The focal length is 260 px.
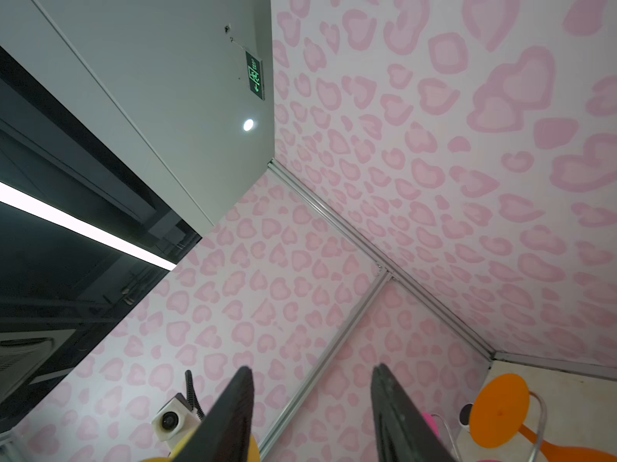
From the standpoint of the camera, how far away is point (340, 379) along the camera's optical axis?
2.613 feet

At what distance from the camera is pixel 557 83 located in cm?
29.8

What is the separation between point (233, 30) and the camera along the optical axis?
180.5 cm

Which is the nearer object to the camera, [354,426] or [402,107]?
[402,107]

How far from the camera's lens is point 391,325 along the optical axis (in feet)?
2.794

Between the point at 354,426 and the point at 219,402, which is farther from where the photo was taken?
the point at 354,426

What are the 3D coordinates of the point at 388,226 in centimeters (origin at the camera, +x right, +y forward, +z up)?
(23.2, 75.3, 1.2)

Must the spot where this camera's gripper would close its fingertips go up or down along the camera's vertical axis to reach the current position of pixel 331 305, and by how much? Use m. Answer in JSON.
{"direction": "down", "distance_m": 0.182}

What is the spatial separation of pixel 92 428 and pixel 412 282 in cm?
101.8

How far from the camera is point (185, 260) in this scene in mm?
865

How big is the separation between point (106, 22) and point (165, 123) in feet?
2.080

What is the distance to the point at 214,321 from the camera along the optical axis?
0.819m

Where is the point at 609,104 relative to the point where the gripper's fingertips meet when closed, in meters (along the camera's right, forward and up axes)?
(0.327, 0.186, 0.180)

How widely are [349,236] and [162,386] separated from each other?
0.718 meters

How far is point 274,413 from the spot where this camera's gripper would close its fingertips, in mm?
809

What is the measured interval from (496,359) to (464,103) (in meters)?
0.764

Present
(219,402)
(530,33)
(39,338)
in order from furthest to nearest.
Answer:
(39,338)
(530,33)
(219,402)

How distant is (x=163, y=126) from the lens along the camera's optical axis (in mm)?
1833

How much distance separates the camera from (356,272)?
35.07 inches

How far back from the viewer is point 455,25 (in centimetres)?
33.1

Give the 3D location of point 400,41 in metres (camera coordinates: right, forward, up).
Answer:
(0.139, 0.390, 0.266)

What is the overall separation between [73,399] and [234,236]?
615 mm

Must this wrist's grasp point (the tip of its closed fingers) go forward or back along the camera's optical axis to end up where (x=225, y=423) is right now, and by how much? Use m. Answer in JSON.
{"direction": "back", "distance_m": 0.027}

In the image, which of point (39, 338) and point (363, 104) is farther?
point (39, 338)

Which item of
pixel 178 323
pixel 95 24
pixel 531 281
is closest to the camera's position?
pixel 531 281

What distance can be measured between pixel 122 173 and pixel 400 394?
291.8cm

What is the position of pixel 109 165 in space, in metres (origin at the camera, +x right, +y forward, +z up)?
(-1.710, 2.239, 0.527)
